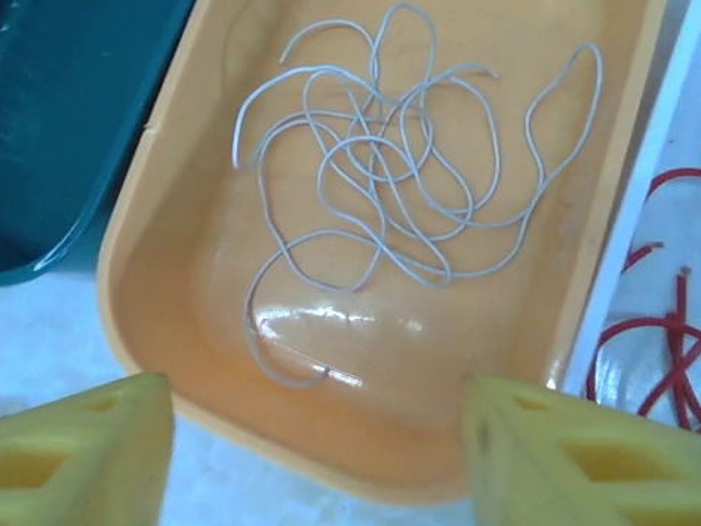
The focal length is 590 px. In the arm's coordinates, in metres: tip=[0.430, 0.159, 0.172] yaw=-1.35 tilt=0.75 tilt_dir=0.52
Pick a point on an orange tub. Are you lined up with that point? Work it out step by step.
Orange tub: pixel (157, 265)
Spot straight below the gripper: (414, 363)
Offset right in the image ≈ -0.101 m
Offset up in the image ≈ 0.040 m
Image right, in the arm's axes = (cos(yaw), sin(yaw)) = (cos(-1.35), sin(-1.35)) = (0.219, -0.976)
Image up, in the arm's axes = (-sin(yaw), cos(yaw)) = (0.976, 0.219)
Move = offset right * image right + offset up * image up = -0.101 * (0.219, -0.976) + 0.040 * (0.976, 0.219) = (0.017, 0.107) m
New position = tip + move = (0.430, 0.159) + (0.017, 0.107) = (0.447, 0.266) m
Distance to move = sqrt(0.017^2 + 0.107^2) = 0.108 m
Lined up (within 0.02 m)? 0.108 >= 0.02, so no
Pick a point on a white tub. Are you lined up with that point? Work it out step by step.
White tub: pixel (669, 116)
Spot straight below the gripper: (414, 363)
Offset right in the image ≈ 0.088 m
Offset up in the image ≈ 0.077 m
Image right, in the arm's axes = (cos(yaw), sin(yaw)) = (cos(-1.35), sin(-1.35)) = (0.219, -0.976)
Image up, in the arm's axes = (-sin(yaw), cos(yaw)) = (0.976, 0.219)
Move = offset right * image right + offset up * image up = 0.088 * (0.219, -0.976) + 0.077 * (0.976, 0.219) = (0.094, -0.069) m
New position = tip + move = (0.430, 0.159) + (0.094, -0.069) = (0.524, 0.090) m
Distance to move = sqrt(0.094^2 + (-0.069)^2) = 0.117 m
Lined up (within 0.02 m)? 0.117 >= 0.02, so no
